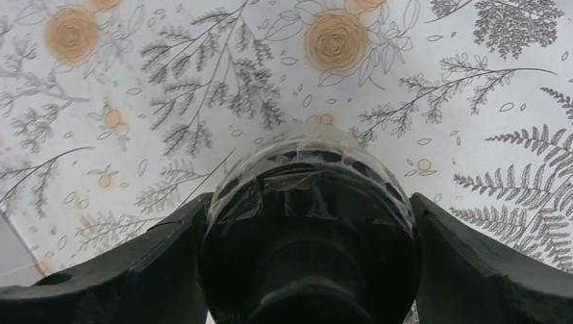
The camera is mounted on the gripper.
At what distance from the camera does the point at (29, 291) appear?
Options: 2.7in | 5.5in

2.7in

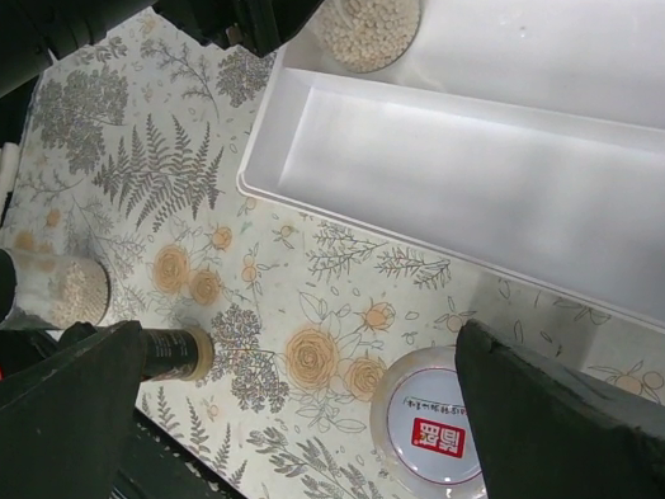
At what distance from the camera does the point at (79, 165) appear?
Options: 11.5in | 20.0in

20.0in

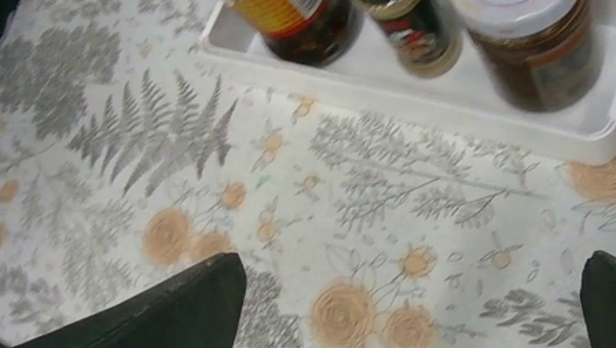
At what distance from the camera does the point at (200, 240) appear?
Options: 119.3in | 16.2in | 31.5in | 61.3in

16.2in

